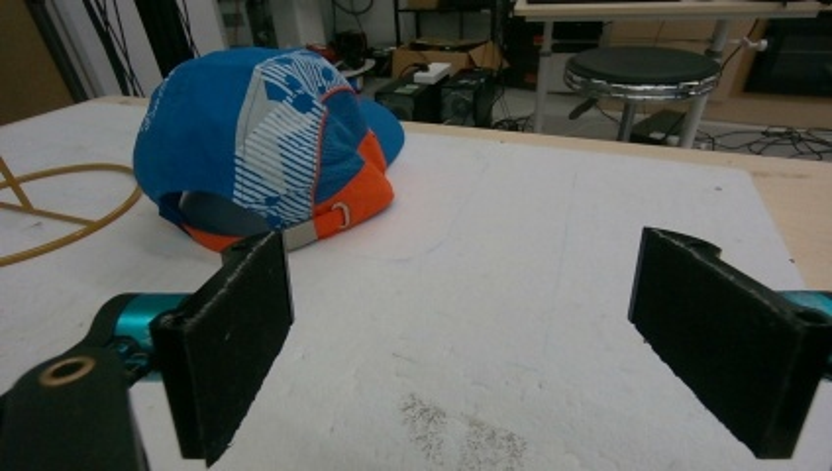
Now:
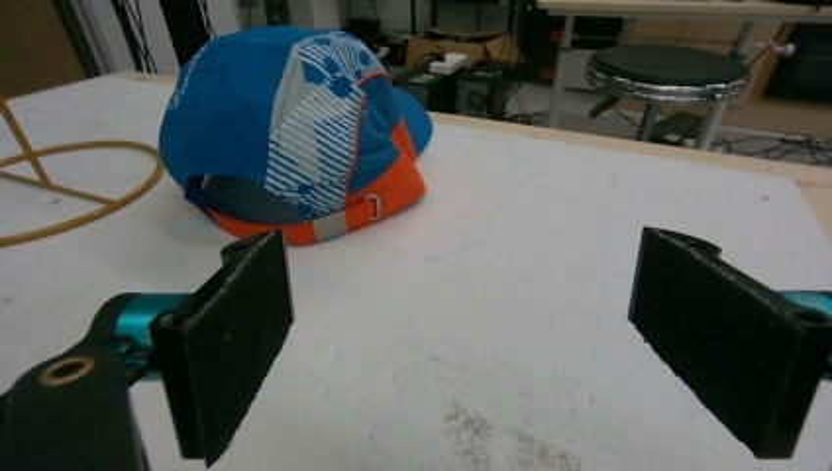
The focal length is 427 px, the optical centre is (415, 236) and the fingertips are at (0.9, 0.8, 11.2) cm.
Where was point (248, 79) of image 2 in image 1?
[213, 100]
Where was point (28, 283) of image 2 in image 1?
[10, 303]
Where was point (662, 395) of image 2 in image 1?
[606, 377]
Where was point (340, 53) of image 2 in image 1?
[302, 72]
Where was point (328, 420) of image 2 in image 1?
[292, 416]
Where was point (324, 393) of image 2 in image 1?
[290, 391]
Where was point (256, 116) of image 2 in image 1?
[221, 134]
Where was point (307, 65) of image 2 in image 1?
[269, 84]
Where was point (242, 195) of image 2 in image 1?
[214, 209]
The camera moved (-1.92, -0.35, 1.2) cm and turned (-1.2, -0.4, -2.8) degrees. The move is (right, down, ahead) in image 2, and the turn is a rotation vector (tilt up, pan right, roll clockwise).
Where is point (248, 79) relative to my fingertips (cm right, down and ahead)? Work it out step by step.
In image 1: (213, 100)
Lens distortion: small
Without the rotation = (213, 100) rotated by (1.2, 0.4, 2.8) degrees = (222, 81)
Parallax in x = 222 - 248 = -26 px
Pixels from centre = 222 - 415 = -193 px
Depth = (focal length * move right - pixels from centre * move ahead) / parallax = (427 * (-1.92) - (-193) * 1.2) / (-26) = (-819.84 - (-231.6)) / (-26) = -588.24 / (-26) = 22.6 cm
Right of the camera = (x - centre x) * depth / focal length = (248 - 415) * 22.6 / 427 = -8.8 cm
Down from the camera = (y - centre y) * depth / focal length = (79 - 236) * 22.6 / 427 = -8.3 cm
From the fingertips = (right, down, depth) - fingertips = (-8.8, -8.3, 22.6) - (0.9, 0.8, 11.2) = (-9.7, -9.1, 11.4) cm
Between the fingers? no
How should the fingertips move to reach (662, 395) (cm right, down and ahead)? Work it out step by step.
In image 1: (606, 377)
Lens distortion: small
Without the rotation = (606, 377) rotated by (1.2, 0.4, 2.8) degrees = (601, 377)
Parallax in x = 601 - 662 = -61 px
Pixels from centre = 601 - 415 = 186 px
Depth = (focal length * move right - pixels from centre * move ahead) / parallax = (427 * (-1.92) - 186 * 1.2) / (-61) = (-819.84 - 223.2) / (-61) = -1043.04 / (-61) = 17.1 cm
Right of the camera = (x - centre x) * depth / focal length = (662 - 415) * 17.1 / 427 = 9.9 cm
Down from the camera = (y - centre y) * depth / focal length = (395 - 236) * 17.1 / 427 = 6.4 cm
From the fingertips = (right, down, depth) - fingertips = (9.9, 6.4, 17.1) - (0.9, 0.8, 11.2) = (9.0, 5.6, 5.9) cm
Between the fingers? no
